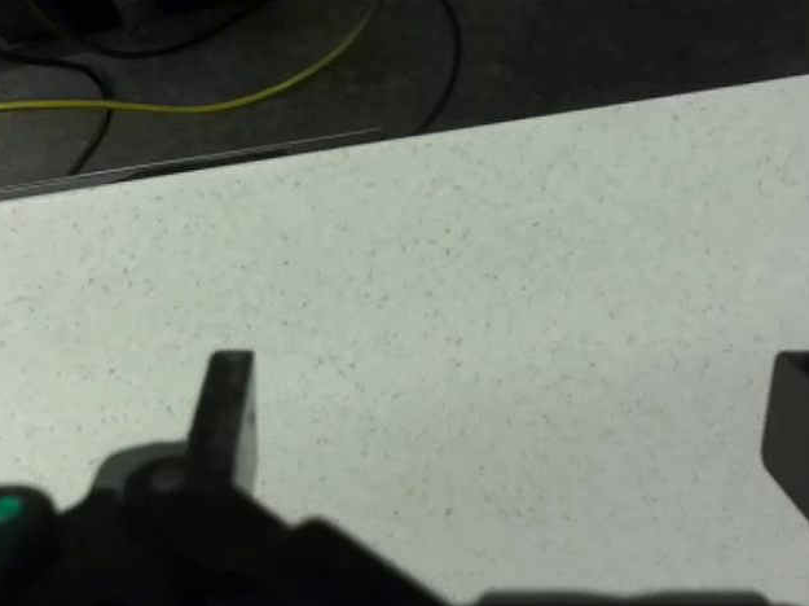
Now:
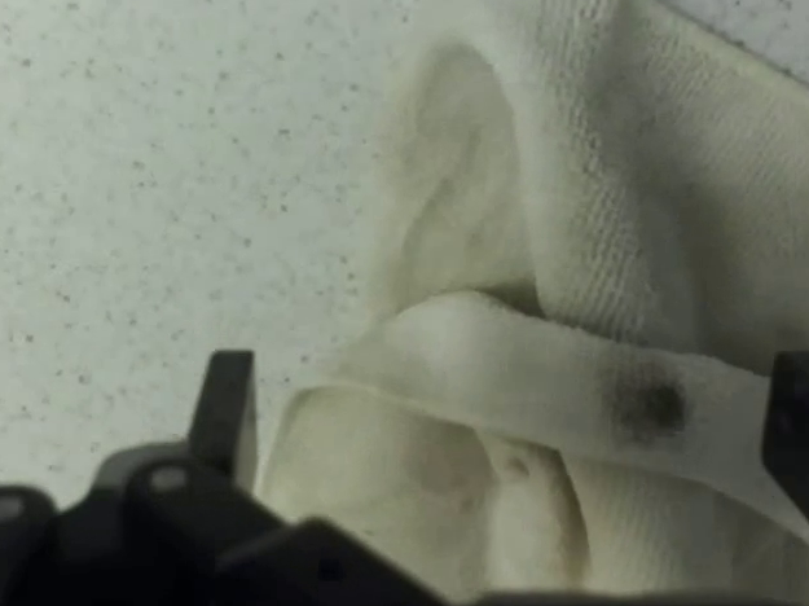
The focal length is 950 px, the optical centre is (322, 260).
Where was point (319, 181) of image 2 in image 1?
out of view
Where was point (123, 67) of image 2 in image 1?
out of view
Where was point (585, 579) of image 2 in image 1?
out of view
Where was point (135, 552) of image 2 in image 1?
on the gripper
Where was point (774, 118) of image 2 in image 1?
hidden
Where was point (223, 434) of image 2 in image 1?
on the gripper
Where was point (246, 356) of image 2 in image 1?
on the gripper
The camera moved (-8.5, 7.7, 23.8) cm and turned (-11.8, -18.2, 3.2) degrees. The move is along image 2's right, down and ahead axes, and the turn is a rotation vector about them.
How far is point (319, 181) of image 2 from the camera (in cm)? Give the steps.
Same point in image 1: out of view, so can't triangulate
Depth by eye ≈ 23.8 cm
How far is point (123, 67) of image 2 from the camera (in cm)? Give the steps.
Same point in image 1: out of view, so can't triangulate
Depth by eye ≈ 23.8 cm
